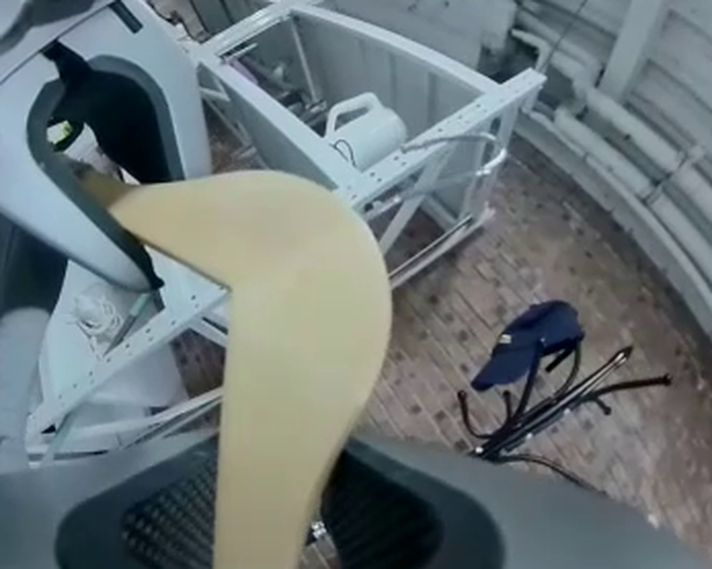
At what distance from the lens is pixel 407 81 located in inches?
32.71

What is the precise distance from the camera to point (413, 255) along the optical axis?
123.1cm

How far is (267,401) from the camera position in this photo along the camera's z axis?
87 millimetres

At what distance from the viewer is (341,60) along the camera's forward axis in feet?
3.290

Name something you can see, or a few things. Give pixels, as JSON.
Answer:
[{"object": "hanger", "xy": [284, 342]}]

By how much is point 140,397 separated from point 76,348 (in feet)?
0.825

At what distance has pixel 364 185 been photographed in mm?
566

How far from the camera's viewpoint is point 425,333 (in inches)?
44.69

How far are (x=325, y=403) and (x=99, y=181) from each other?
0.435 feet

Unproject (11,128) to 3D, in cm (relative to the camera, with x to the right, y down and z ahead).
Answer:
(-9.8, -4.6, 4.9)

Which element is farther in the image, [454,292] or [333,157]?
[454,292]

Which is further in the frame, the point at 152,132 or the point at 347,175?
the point at 347,175

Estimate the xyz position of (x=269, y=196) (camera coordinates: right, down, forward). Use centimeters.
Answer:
(-3.1, -3.3, 10.8)

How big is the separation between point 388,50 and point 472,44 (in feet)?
2.678

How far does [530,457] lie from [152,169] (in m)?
0.731

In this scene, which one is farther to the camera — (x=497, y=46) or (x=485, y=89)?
(x=497, y=46)

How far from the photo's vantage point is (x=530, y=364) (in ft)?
1.872

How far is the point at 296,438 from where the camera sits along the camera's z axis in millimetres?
84
